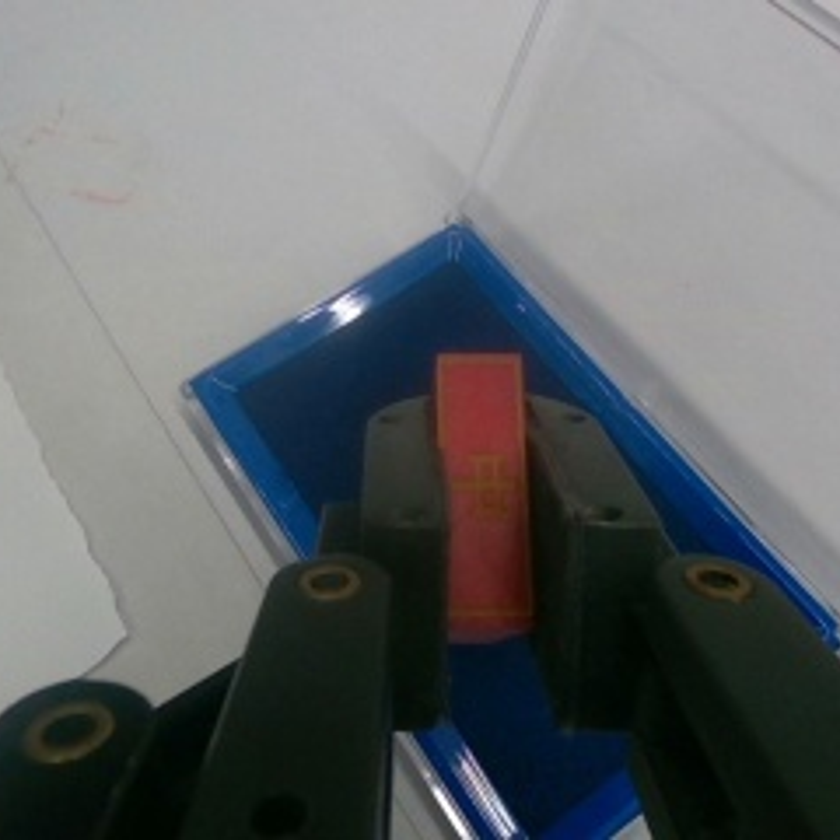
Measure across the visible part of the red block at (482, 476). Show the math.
Actual size ≈ 3.7 cm
Opposite edges: (478, 353), (488, 637)
Size in the image = √((488 − 478)² + (637 − 353)²) = 284 px
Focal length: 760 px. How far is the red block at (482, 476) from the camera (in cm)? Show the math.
Distance from the camera = focal length × actual size ÷ size in the image = 760 × 3.7 ÷ 284 = 9.9 cm
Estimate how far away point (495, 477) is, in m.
0.092
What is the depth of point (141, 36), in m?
0.263
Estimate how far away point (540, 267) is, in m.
0.213
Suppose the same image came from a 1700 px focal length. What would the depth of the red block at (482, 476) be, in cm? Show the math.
Distance from the camera = focal length × actual size ÷ size in the image = 1700 × 3.7 ÷ 284 = 22.1 cm
